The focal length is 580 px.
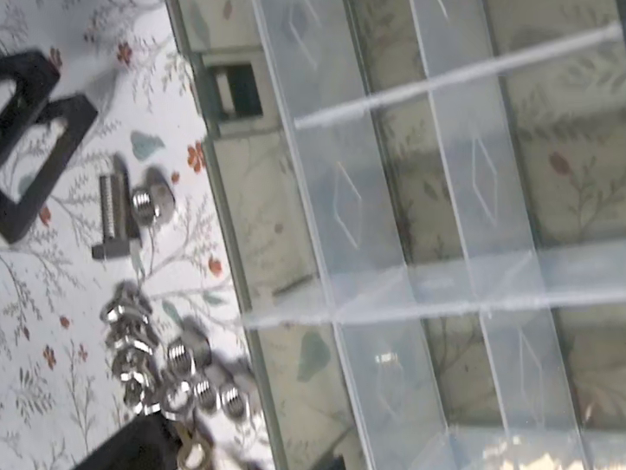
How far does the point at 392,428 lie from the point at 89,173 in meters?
0.277

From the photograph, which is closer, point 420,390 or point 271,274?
point 420,390

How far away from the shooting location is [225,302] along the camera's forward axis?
14.92 inches

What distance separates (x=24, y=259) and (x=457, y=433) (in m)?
0.369

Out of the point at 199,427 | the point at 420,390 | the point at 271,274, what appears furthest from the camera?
the point at 199,427

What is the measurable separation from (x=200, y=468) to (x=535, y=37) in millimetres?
320

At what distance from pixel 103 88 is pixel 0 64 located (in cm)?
15.1

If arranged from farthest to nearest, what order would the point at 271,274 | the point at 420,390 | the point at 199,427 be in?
the point at 199,427, the point at 271,274, the point at 420,390

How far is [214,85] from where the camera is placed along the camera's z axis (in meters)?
0.283

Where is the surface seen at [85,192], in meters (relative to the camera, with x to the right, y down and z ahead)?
(-0.147, -0.032, 0.446)

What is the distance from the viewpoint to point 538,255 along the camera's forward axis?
0.750 ft

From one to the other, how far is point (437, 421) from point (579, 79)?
0.161m

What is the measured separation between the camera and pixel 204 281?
388 millimetres

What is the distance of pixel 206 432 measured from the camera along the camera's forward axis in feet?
1.373

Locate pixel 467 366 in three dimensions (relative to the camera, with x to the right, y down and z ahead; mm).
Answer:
(73, 56, 277)

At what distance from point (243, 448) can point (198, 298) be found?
0.088 metres

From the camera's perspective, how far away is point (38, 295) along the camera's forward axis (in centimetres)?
51.6

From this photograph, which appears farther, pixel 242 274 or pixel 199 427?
pixel 199 427

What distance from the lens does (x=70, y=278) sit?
482 millimetres

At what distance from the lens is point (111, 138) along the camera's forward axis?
41.3 centimetres

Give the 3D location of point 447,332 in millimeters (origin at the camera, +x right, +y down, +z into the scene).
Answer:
(64, 42, 281)

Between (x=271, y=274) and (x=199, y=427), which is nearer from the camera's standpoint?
(x=271, y=274)

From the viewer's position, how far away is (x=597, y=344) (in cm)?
23.1
